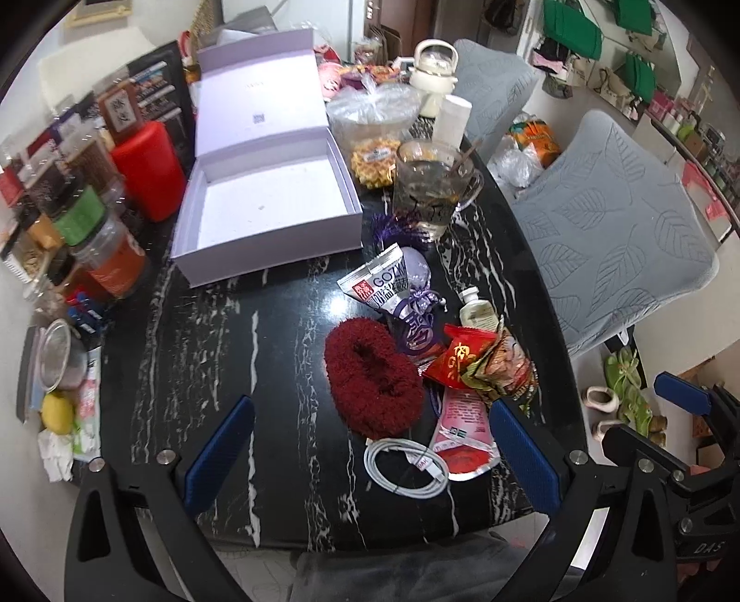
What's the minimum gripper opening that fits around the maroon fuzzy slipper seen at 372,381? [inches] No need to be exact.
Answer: around 3 in
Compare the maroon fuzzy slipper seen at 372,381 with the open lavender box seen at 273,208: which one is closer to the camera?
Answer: the maroon fuzzy slipper
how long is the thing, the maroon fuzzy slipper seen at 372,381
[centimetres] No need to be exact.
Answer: around 10 cm
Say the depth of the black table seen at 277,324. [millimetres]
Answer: around 290 mm
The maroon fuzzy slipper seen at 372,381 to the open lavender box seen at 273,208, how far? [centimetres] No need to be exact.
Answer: around 28 cm
